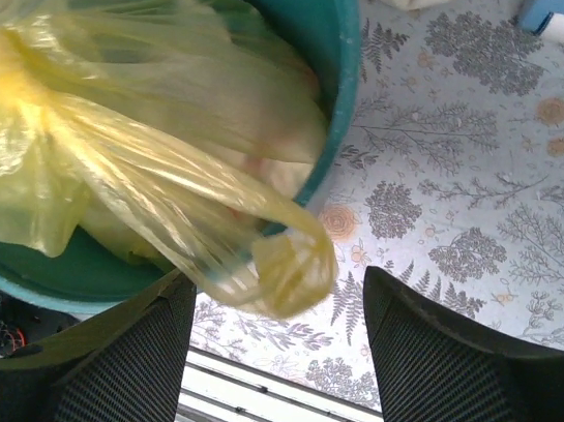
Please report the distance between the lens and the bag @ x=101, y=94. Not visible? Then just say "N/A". 17.2 centimetres
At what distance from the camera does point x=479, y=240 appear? 41.4 centimetres
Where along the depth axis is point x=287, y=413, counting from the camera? 41.9 centimetres
